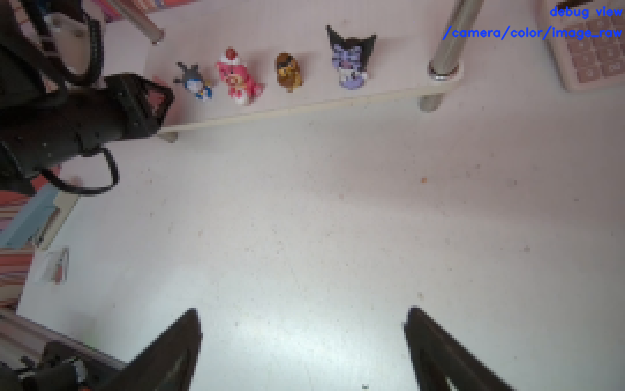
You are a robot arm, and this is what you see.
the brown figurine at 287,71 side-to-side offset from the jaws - 2.0 cm to the left
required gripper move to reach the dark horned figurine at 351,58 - 5.0 cm to the right, 10.5 cm up, 20.4 cm forward
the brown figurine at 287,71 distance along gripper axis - 25.0 cm
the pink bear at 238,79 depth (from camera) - 29.3 cm
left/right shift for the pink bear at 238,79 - 8.7 cm to the left
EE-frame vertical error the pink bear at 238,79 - 8.6 cm up
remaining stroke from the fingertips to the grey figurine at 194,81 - 29.3 cm
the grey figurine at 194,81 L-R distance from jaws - 16.0 cm to the left
